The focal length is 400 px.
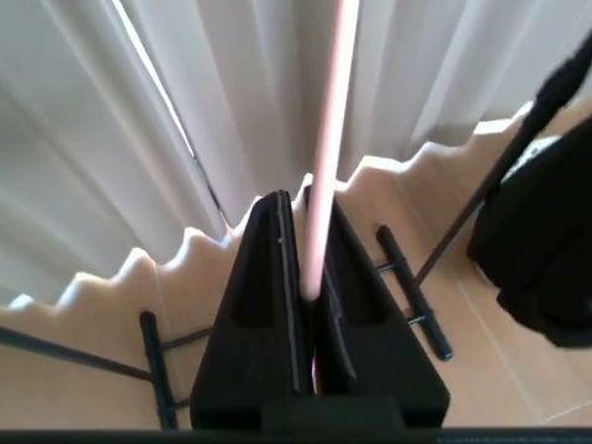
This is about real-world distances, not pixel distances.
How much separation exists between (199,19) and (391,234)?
2.788ft

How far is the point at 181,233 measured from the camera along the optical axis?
124.3 centimetres

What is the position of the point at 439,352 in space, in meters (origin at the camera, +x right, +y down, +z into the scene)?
(0.387, 0.353, 1.115)

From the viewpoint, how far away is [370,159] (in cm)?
134.2

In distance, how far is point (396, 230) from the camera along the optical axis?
4.294ft

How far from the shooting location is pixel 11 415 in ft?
3.655

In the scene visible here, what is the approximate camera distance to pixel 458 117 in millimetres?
1295

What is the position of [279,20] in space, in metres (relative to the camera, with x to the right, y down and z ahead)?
(-0.031, -0.377, 0.751)

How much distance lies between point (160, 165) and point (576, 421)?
119.3cm

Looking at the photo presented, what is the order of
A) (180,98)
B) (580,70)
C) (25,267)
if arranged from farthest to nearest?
(25,267)
(180,98)
(580,70)

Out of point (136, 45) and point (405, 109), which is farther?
point (405, 109)

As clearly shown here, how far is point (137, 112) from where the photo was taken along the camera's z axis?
78.7 cm

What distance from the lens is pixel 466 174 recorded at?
139.3 centimetres

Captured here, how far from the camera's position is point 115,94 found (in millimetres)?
732

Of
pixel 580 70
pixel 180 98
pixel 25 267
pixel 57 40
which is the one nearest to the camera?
pixel 580 70

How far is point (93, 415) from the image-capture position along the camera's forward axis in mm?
1103

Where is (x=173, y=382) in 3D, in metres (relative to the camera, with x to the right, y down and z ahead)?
(-0.352, 0.463, 1.125)

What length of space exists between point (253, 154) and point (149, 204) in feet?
1.010

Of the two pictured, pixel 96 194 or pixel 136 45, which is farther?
pixel 96 194

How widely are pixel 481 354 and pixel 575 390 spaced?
224mm

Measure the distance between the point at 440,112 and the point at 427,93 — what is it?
5.99 inches

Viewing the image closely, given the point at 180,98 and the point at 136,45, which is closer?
the point at 136,45

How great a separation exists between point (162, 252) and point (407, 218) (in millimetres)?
790
